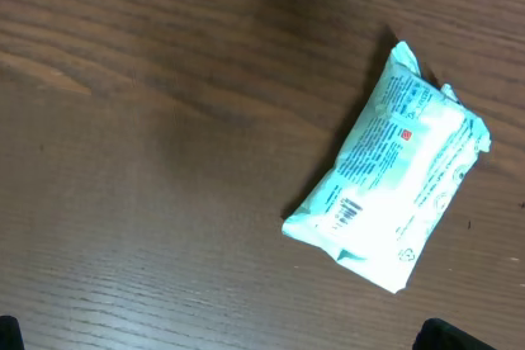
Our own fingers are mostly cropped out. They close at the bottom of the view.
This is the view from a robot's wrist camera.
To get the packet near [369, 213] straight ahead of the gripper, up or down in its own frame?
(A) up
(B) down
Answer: (B)
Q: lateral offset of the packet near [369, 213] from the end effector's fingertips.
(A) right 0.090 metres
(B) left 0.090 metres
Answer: (A)
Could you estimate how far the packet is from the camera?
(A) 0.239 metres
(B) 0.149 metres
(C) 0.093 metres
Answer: (A)
